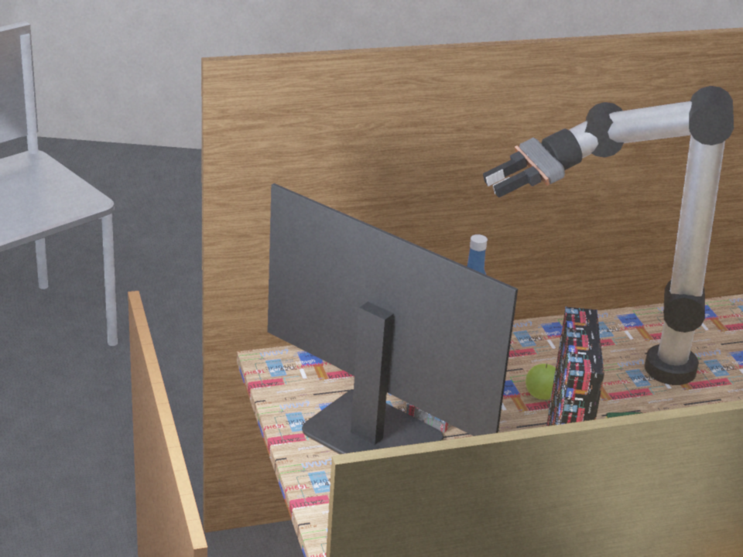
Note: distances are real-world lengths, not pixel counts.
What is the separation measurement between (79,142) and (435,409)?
3013 millimetres

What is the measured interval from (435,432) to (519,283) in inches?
30.85

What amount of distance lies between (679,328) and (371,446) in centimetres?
64.5

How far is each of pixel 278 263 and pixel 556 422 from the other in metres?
0.568

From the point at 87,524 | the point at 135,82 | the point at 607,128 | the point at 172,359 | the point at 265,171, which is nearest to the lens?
the point at 607,128

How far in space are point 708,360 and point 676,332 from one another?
6.46 inches

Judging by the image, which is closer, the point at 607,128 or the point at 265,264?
the point at 607,128

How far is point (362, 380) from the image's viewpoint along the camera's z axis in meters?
2.435

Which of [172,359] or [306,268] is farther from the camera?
[172,359]

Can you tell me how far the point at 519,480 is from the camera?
2.083m

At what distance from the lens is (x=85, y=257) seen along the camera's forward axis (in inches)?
173.04

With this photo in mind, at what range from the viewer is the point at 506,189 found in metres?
2.606

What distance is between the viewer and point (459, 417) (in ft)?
7.747

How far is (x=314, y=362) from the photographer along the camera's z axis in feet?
8.874

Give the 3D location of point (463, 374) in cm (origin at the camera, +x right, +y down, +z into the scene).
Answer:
(15.3, 15.9, 231.5)

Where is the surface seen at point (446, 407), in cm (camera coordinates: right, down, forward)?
(12.9, 22.0, 237.0)

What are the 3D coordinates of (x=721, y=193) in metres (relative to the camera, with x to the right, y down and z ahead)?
(0.821, -0.200, 3.252)

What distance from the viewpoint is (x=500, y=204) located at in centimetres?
309.2

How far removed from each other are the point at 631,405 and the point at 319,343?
619 millimetres

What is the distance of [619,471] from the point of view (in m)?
2.134

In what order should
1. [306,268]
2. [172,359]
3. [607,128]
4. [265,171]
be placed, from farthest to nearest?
[172,359]
[265,171]
[607,128]
[306,268]

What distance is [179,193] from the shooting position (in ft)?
15.709

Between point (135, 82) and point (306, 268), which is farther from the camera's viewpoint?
point (135, 82)
